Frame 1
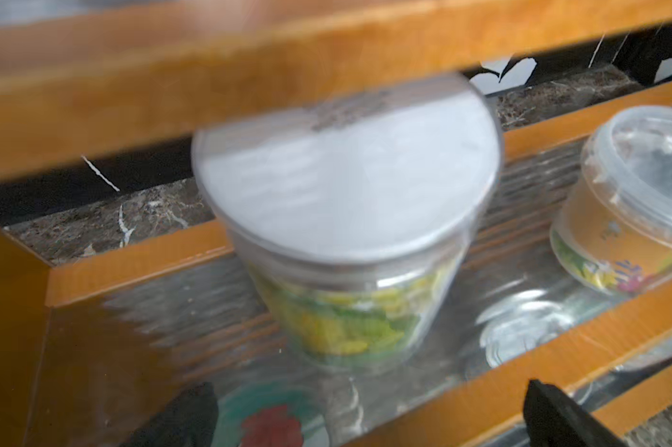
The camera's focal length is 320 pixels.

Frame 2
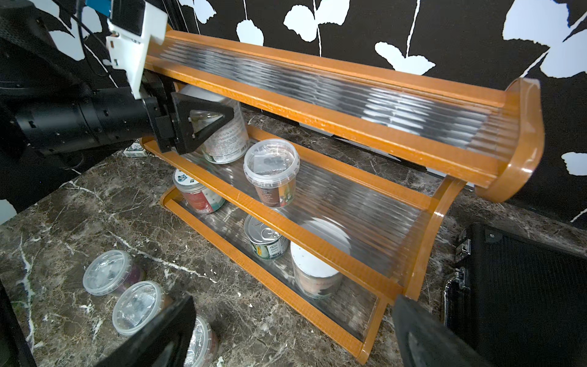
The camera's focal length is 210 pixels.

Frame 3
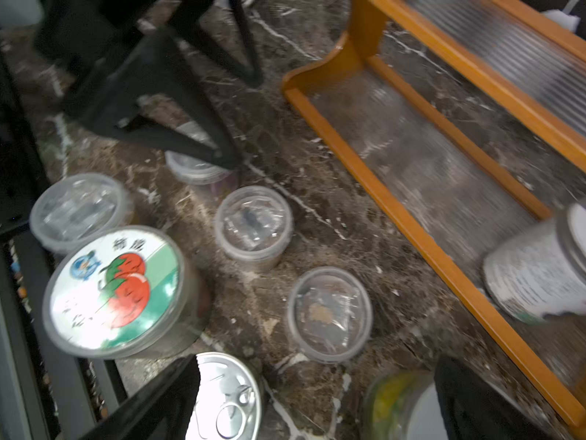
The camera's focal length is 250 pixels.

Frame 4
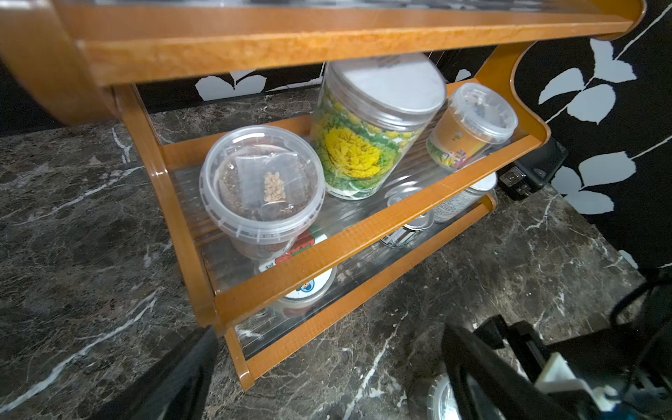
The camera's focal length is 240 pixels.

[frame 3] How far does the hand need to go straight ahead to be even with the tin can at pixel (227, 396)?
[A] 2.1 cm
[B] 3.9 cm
[B]
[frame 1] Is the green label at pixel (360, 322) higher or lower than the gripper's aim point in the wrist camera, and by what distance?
2.0 cm up
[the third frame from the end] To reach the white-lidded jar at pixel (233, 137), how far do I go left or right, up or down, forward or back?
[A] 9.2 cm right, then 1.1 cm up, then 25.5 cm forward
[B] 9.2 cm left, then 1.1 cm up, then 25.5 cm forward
[B]
